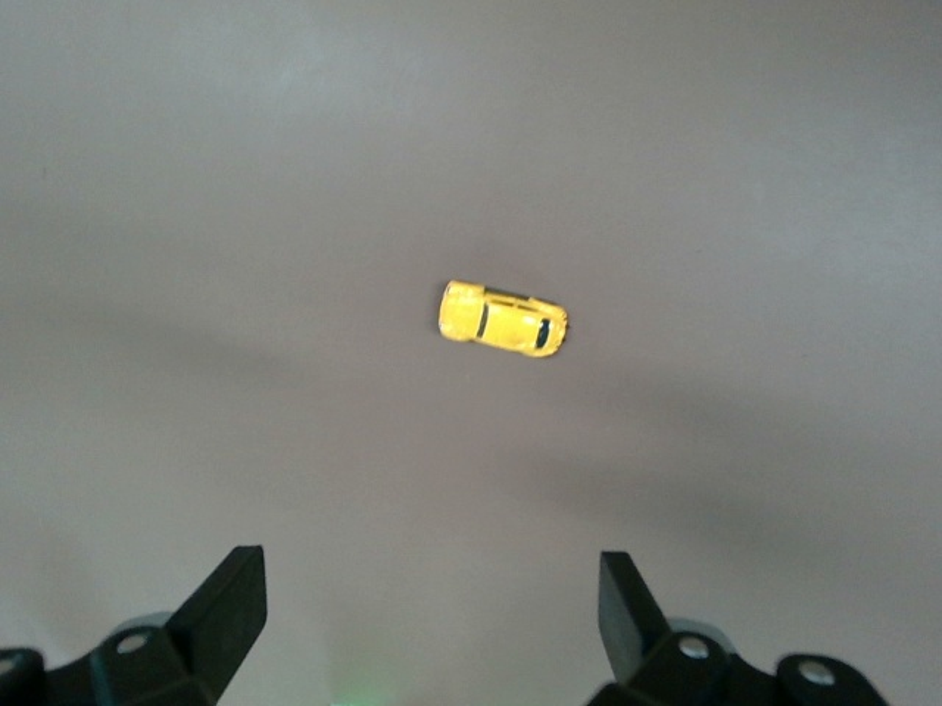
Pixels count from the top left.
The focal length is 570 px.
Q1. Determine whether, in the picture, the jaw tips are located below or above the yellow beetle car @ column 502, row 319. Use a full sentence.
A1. The jaw tips appear below the yellow beetle car @ column 502, row 319 in the picture.

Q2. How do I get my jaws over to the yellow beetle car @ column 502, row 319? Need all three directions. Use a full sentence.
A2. For the tool tip to get to the yellow beetle car @ column 502, row 319, move it 0.036 meters right, 0.054 meters up and 0.299 meters forward.

